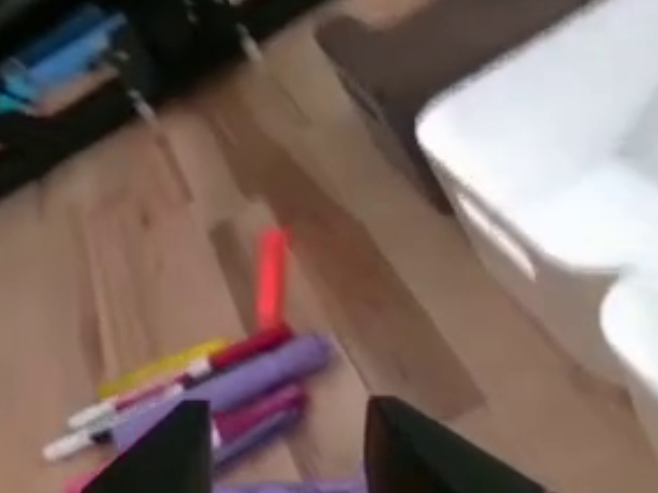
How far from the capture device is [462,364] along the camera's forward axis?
34.3cm

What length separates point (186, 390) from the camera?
1.268 feet

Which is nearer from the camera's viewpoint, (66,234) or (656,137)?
(656,137)

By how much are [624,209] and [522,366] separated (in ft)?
0.31

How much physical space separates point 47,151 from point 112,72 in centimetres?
14.1

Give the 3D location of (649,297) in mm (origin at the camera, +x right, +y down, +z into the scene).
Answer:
(99, 17, 250)

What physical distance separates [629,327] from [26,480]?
12.36 inches

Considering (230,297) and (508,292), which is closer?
(508,292)

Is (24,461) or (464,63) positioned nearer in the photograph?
(24,461)

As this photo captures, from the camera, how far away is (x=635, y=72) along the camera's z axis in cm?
38.0

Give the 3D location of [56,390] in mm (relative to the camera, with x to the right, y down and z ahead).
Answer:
(-166, 88, 439)

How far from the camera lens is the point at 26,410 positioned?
17.15 inches

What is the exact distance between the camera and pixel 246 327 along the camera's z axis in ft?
1.36

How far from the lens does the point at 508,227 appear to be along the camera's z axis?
0.29 meters

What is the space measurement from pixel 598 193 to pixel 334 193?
154 mm

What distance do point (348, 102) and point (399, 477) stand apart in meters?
0.47

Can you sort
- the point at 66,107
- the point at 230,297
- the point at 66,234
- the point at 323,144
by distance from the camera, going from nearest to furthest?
1. the point at 230,297
2. the point at 323,144
3. the point at 66,234
4. the point at 66,107

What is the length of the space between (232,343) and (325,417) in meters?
0.07

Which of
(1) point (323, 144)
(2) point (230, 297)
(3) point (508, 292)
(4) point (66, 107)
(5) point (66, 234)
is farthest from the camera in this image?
(4) point (66, 107)

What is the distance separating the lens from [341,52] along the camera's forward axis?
1.597 feet

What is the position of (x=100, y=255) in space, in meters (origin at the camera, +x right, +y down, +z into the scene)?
(-0.165, 0.007, 0.530)

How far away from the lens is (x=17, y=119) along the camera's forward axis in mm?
645

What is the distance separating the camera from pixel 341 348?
377 millimetres
